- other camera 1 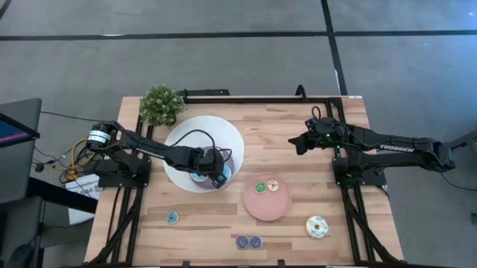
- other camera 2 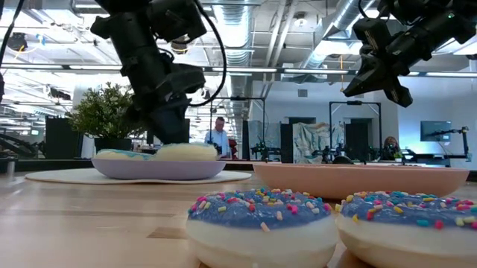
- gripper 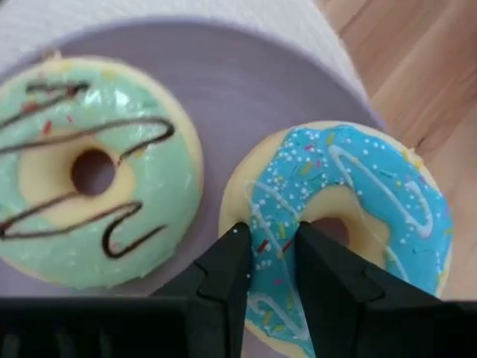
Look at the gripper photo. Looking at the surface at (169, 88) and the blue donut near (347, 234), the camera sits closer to the blue donut near (347, 234).
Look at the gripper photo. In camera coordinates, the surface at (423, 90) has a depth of sixteen centimetres.
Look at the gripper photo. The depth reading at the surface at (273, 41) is sixteen centimetres.
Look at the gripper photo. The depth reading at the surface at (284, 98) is fifteen centimetres.
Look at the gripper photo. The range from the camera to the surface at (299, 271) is nine centimetres.
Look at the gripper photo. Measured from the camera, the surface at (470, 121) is sixteen centimetres away.
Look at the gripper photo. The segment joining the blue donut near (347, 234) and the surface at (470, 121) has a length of eleven centimetres.
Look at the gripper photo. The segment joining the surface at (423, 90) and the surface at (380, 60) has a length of three centimetres.
